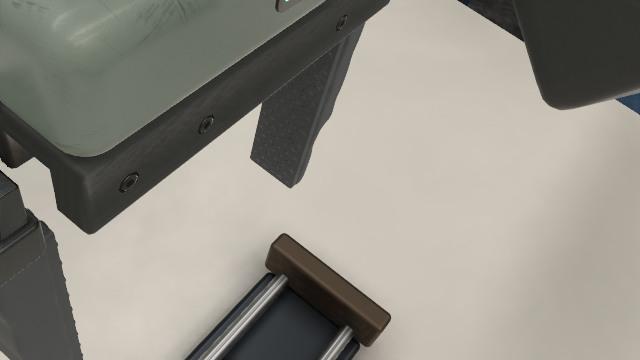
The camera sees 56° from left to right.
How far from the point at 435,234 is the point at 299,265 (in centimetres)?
15.7

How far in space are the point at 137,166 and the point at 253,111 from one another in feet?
1.505

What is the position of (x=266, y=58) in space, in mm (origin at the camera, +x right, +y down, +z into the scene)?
(-11, -26, 127)

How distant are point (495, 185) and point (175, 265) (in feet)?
1.024

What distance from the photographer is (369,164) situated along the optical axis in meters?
0.557

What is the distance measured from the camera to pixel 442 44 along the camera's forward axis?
0.691 metres

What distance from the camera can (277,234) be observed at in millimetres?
490

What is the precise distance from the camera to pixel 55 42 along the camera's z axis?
3.07 inches

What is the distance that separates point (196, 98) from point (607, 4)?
0.074 metres

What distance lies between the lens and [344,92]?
1.989ft

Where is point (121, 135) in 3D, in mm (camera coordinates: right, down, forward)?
(-32, -7, 97)

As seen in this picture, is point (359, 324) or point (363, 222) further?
point (363, 222)

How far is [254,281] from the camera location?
46.0cm

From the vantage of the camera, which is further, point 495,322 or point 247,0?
point 495,322

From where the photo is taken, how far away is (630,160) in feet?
2.122

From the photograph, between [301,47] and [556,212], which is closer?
[301,47]

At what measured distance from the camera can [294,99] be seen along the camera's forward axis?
0.227 m

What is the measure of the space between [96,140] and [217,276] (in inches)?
14.73

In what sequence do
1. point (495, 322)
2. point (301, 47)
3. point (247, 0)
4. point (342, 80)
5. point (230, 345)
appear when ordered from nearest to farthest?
point (247, 0) < point (301, 47) < point (342, 80) < point (230, 345) < point (495, 322)

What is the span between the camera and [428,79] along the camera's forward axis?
2.127ft

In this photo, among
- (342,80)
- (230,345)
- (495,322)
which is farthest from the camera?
(495,322)

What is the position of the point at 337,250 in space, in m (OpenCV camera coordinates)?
(0.014, 0.058, 0.494)

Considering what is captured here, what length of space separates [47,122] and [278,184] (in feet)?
1.411
